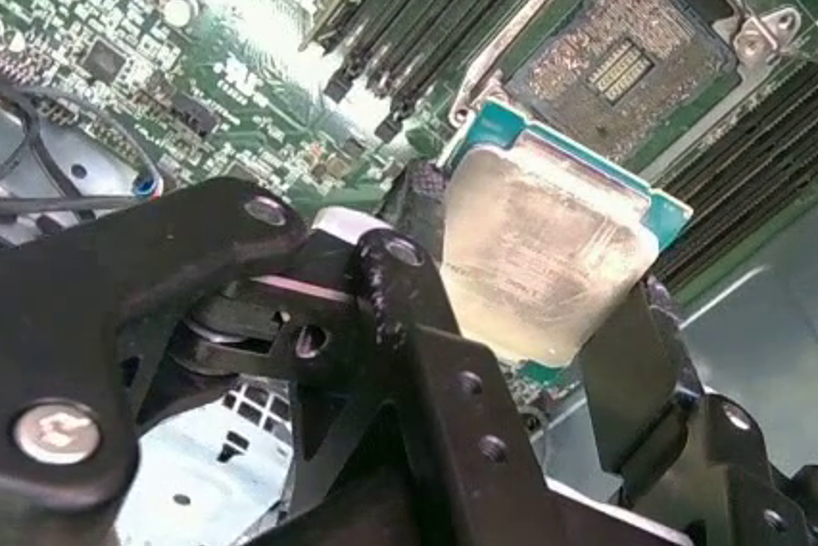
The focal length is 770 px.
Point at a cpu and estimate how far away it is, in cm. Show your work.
Position in the image: (540, 262)
Endpoints: (443, 194), (621, 297)
Apparent size = √((621 − 443)² + (297 − 194)²) = 206 px
Actual size ≈ 4.1 cm
Depth = focal length × actual size / apparent size = 770 × 4.1 / 206 = 15.3 cm
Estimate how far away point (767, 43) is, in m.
0.24
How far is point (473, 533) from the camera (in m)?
0.07
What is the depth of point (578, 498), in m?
0.09
